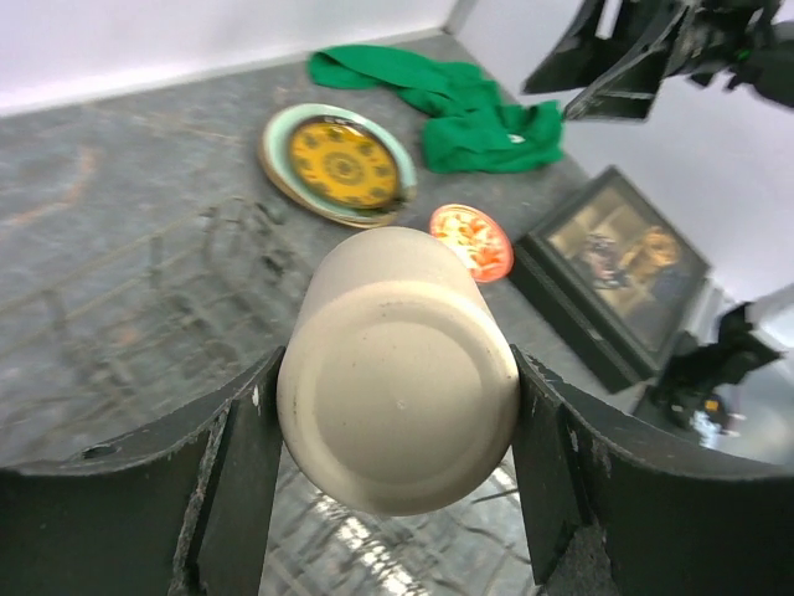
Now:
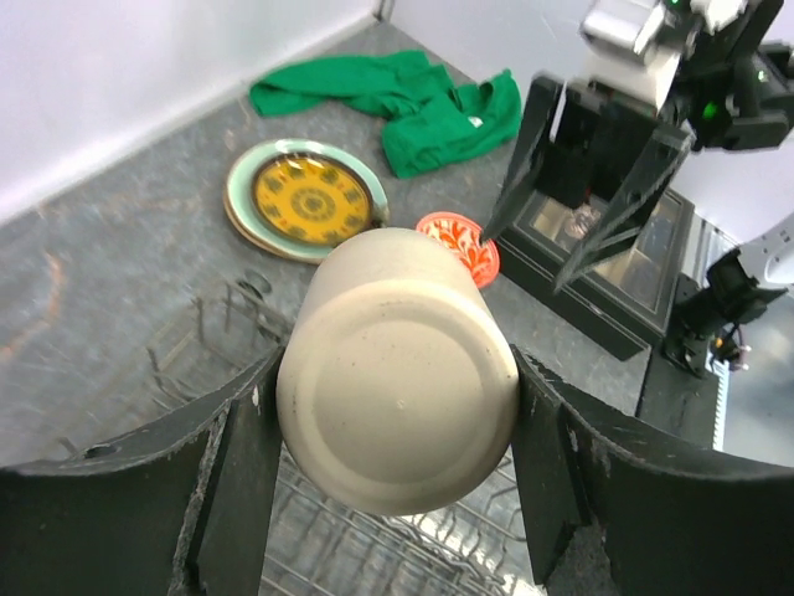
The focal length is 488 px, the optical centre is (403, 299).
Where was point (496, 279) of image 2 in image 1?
[503, 283]
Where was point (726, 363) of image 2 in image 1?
[716, 425]
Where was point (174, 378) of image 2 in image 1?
[168, 284]
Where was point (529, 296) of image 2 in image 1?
[532, 308]
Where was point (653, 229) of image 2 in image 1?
[665, 276]
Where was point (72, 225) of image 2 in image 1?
[113, 127]
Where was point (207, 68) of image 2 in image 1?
[275, 27]
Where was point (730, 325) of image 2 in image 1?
[725, 387]
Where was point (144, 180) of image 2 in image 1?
[190, 107]
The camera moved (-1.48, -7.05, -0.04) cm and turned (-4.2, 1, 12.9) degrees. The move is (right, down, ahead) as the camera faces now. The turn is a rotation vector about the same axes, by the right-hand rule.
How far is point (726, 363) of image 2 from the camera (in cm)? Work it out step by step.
Match in image 1: (716, 425)
Lens distortion: small
Without the rotation = (716, 425) rotated by (4.2, -1, -12.9) degrees = (717, 317)
Shift in y = 317 - 363 = -46 px
Pixels from centre = 317 - 299 = 18 px
Depth = (focal length * move down - pixels from centre * move ahead) / shift = (488 * (-7.05) - 18 * (-0.04)) / (-46) = (-3440.4 - (-0.72)) / (-46) = -3439.68 / (-46) = 74.8 cm
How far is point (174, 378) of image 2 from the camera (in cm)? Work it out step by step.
Match in image 1: (168, 284)
Lens distortion: small
Without the rotation = (168, 284) rotated by (4.2, -1, -12.9) degrees = (156, 303)
Shift in y = 303 - 378 = -75 px
Pixels from centre = 303 - 299 = 4 px
Depth = (focal length * move down - pixels from centre * move ahead) / shift = (488 * (-7.05) - 4 * (-0.04)) / (-75) = (-3440.4 - (-0.16)) / (-75) = -3440.24 / (-75) = 45.9 cm
